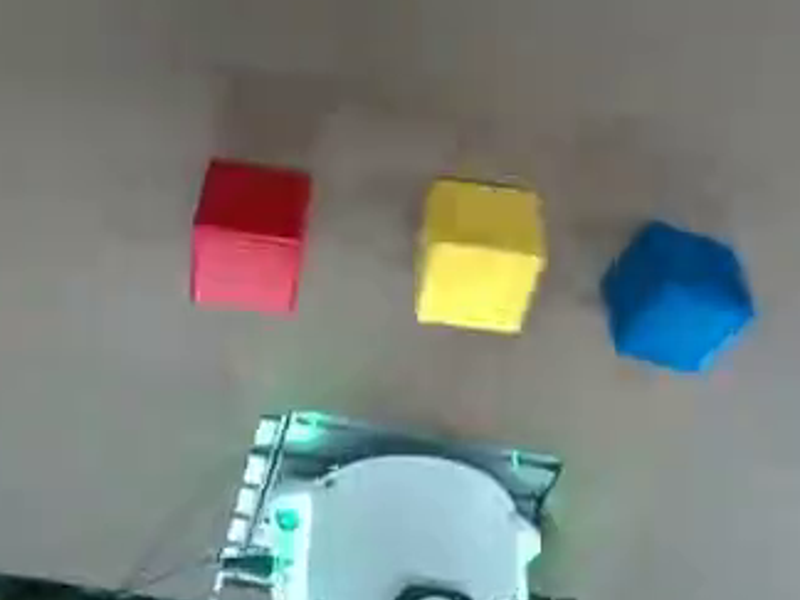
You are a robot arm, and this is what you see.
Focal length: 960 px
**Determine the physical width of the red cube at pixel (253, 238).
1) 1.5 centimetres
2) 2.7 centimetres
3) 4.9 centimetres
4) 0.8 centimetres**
3) 4.9 centimetres

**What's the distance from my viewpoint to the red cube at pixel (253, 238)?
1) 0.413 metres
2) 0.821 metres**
1) 0.413 metres

